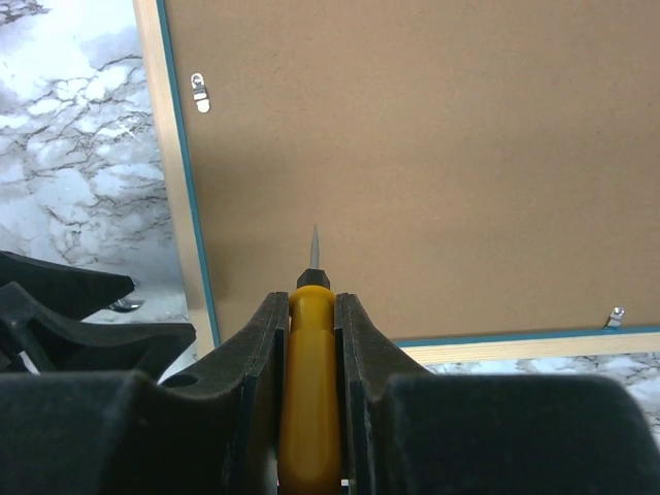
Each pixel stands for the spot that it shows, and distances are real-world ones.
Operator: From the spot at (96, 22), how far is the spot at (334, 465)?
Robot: 305 mm
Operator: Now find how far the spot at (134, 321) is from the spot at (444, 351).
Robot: 237 mm
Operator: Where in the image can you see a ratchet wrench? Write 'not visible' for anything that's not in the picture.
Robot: not visible
